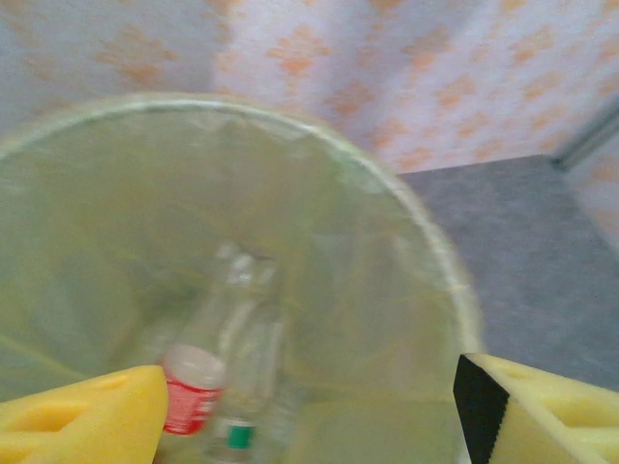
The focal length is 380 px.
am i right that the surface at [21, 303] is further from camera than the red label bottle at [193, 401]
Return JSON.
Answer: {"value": false}
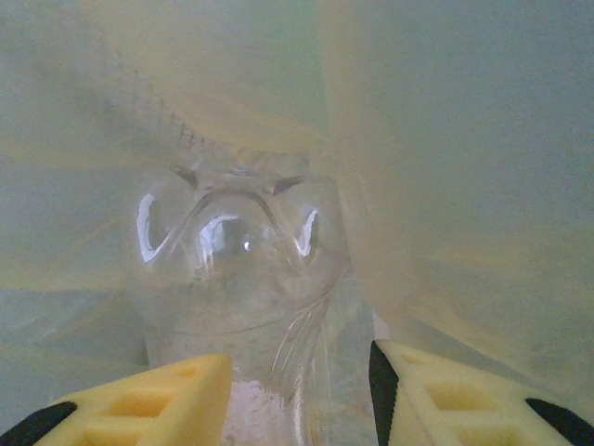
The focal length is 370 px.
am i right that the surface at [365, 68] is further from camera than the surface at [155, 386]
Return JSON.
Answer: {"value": true}
